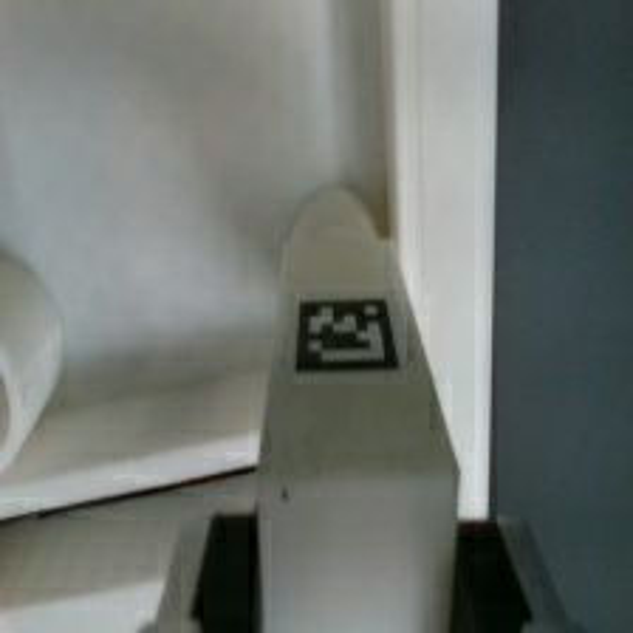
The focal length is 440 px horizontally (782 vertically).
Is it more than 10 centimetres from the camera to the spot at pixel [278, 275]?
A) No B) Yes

B)

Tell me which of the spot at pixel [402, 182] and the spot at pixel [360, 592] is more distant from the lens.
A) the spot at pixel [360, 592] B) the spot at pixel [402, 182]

B)

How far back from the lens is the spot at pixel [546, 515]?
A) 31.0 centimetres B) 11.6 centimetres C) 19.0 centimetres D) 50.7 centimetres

C)

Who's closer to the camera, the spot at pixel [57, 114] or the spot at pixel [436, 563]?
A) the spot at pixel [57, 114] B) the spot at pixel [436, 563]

B)

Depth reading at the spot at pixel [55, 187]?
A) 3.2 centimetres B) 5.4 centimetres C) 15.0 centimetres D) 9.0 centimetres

C)

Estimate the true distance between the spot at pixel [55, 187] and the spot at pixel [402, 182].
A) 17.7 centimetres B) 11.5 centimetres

B)

